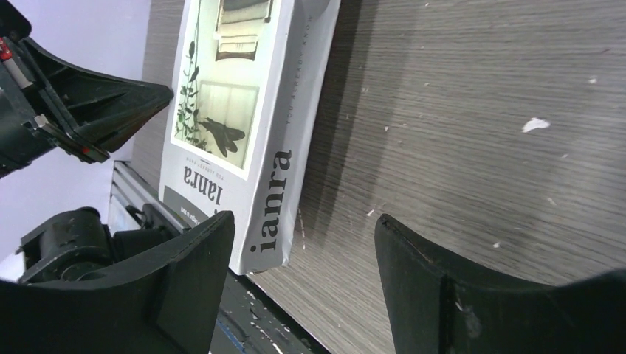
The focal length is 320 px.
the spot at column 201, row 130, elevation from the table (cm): 7
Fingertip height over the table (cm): 8
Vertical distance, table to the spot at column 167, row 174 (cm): 7
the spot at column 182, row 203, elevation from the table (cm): 7
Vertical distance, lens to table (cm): 19
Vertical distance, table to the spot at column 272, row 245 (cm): 5
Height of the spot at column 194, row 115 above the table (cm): 7
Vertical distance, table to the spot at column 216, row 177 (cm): 7
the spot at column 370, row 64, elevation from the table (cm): 0
